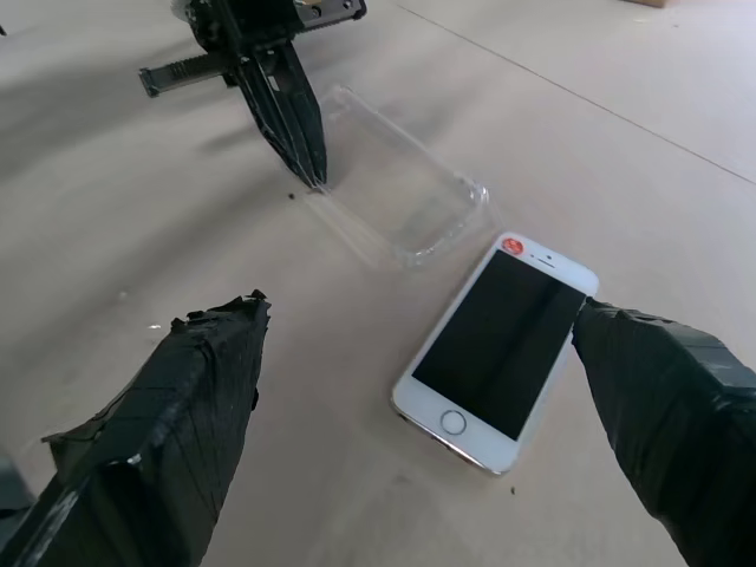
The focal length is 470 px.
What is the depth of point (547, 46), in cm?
35.6
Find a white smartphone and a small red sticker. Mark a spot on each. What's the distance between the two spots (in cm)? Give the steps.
White smartphone: at (474, 386), depth ≈ 19.8 cm
Small red sticker: at (513, 245), depth ≈ 24.4 cm
Gap in the image plane ≈ 7.1 cm
Depth gap = 24.4 − 19.8 = 4.6 cm
Total distance = √(gap in the image plane² + depth gap²) = √(7.1² + 4.6²) = 8.5 cm
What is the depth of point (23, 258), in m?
0.225
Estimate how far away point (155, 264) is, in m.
0.229
